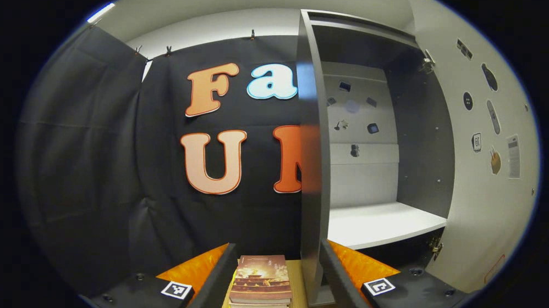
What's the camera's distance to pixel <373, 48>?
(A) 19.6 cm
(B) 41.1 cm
B
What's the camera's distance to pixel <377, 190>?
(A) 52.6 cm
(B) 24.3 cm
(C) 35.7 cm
A
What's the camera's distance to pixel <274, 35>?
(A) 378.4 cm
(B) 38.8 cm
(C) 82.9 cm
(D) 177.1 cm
C
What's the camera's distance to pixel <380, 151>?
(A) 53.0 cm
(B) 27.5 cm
A
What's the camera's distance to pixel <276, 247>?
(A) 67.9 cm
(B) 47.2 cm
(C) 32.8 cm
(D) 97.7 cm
A
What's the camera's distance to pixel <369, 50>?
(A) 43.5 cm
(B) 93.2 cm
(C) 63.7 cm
A
